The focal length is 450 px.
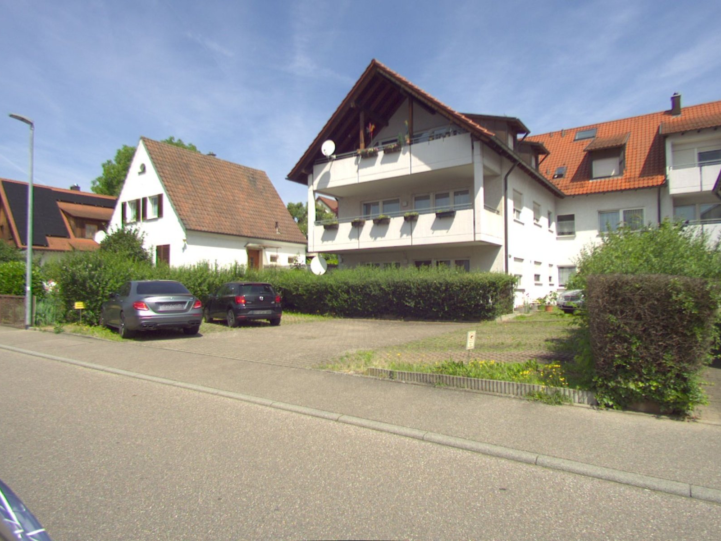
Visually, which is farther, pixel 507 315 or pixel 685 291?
pixel 507 315

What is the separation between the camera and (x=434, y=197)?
19.4 metres

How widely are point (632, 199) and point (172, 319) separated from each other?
2290 cm

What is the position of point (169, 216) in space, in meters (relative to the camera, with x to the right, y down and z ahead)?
(-9.93, -2.73, 23.25)

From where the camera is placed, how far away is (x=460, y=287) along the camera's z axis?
14.9 metres

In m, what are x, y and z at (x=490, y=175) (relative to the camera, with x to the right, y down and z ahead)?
(5.12, -3.65, 17.86)

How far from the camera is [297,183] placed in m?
20.8

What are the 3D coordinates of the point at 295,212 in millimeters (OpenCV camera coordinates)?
(-6100, -5281, 42079)

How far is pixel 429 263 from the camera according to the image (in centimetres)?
1963

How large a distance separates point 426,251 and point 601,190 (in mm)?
11337

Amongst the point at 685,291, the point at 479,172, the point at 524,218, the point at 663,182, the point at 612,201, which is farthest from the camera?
the point at 612,201

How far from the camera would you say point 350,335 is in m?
12.9

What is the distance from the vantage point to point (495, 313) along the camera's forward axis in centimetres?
1478

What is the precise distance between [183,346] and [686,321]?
9.16m

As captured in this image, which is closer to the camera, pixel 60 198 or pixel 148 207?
pixel 148 207

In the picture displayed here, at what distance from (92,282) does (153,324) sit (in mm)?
4713

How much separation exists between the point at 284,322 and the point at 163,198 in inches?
467

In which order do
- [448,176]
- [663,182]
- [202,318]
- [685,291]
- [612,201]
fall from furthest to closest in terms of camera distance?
1. [612,201]
2. [663,182]
3. [448,176]
4. [202,318]
5. [685,291]

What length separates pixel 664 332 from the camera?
177 inches

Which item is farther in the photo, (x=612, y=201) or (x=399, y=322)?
(x=612, y=201)

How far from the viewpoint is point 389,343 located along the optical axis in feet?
34.4

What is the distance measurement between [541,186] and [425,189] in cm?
712

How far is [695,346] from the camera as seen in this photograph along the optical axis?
4.36 m
